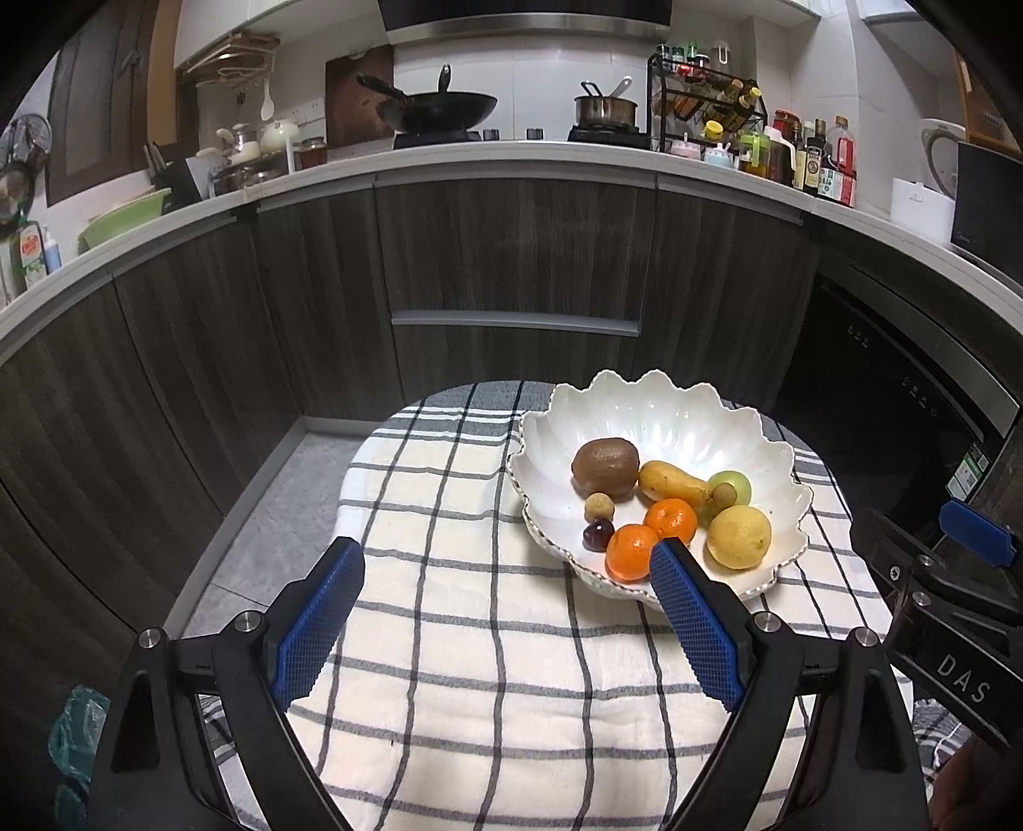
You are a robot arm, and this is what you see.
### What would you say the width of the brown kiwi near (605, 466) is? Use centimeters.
Somewhere near 6.3cm.

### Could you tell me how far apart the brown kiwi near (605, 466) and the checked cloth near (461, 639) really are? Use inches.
roughly 7.4in

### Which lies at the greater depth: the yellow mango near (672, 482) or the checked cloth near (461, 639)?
The yellow mango, it's more distant.

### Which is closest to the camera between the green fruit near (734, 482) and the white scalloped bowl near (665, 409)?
The green fruit is nearer.

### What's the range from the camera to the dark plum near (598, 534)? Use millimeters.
Its depth is about 310mm.

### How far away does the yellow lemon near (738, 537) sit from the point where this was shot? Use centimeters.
It's 26.2cm away.

